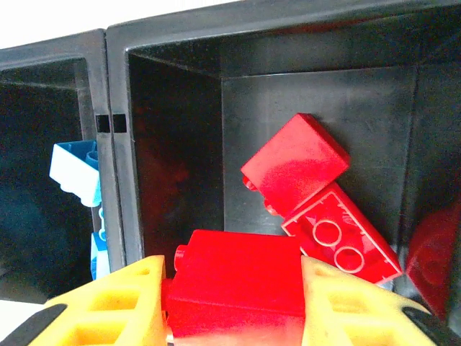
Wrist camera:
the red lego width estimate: 4 centimeters.
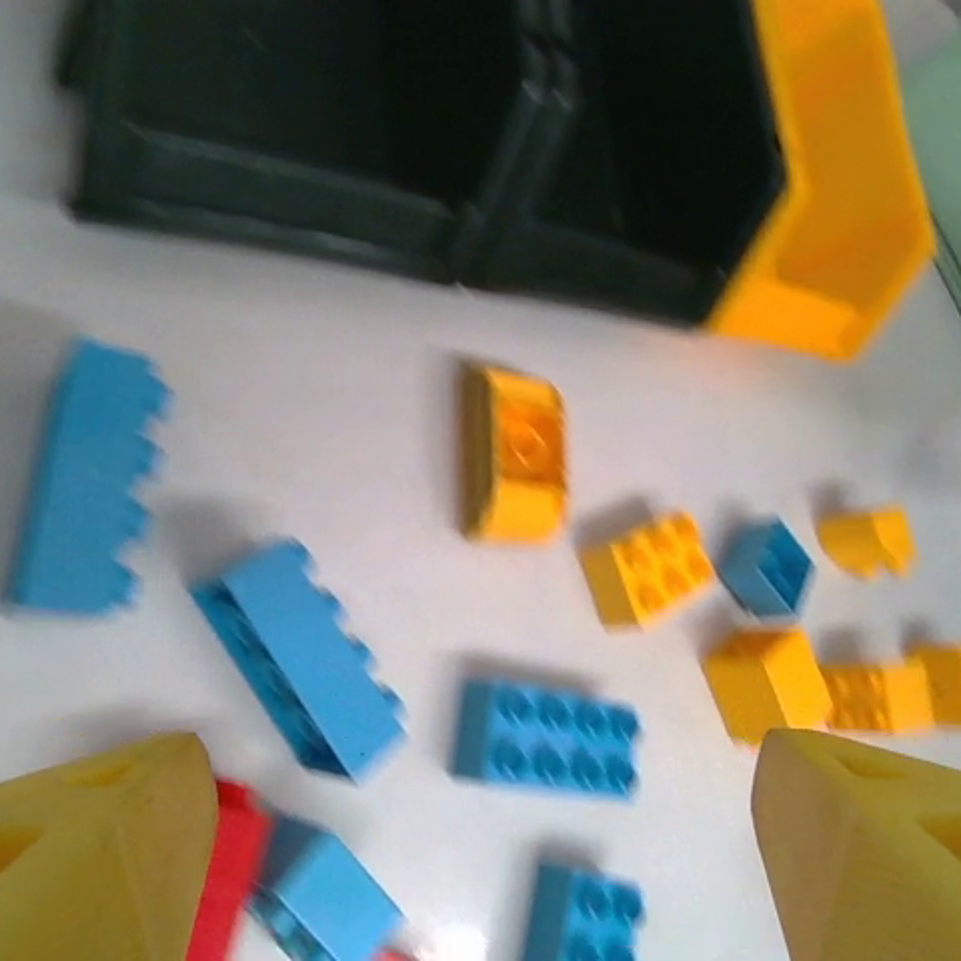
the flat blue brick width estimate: 3 centimeters.
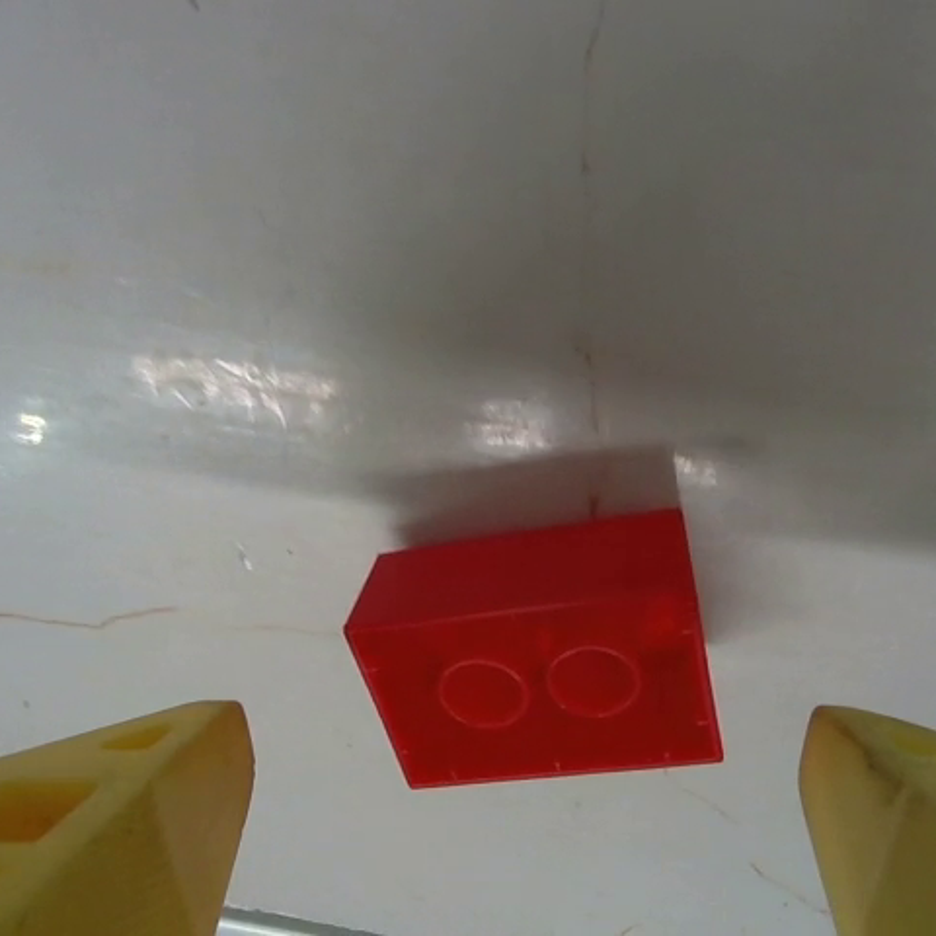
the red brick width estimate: 5 centimeters.
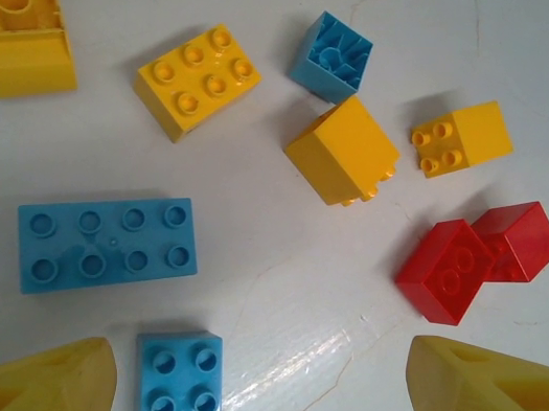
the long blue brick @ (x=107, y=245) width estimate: 3 centimeters.
